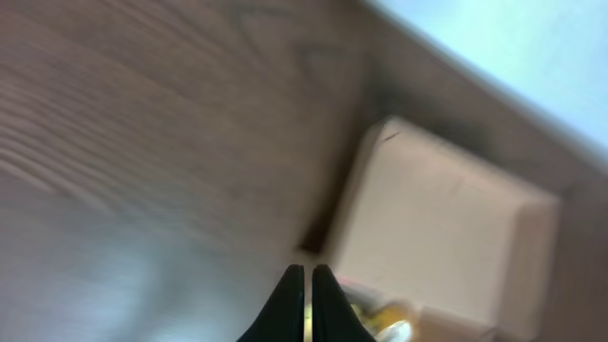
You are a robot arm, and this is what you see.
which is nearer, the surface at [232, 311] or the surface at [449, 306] It's the surface at [449, 306].
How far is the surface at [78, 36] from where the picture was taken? About 30.5 centimetres from the camera.
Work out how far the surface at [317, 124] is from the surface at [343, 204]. About 10.0 centimetres apart.
